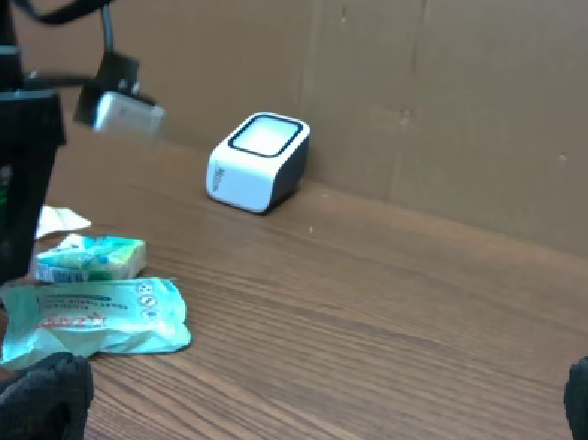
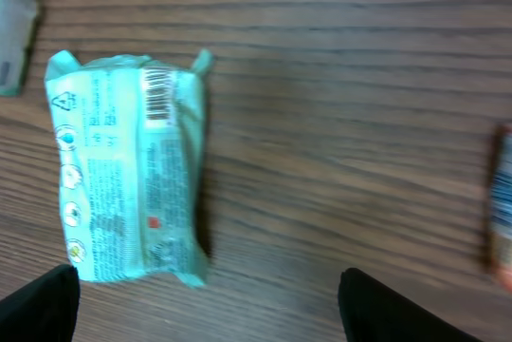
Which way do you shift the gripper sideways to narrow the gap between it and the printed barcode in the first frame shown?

left

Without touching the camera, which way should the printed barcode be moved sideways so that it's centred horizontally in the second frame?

right

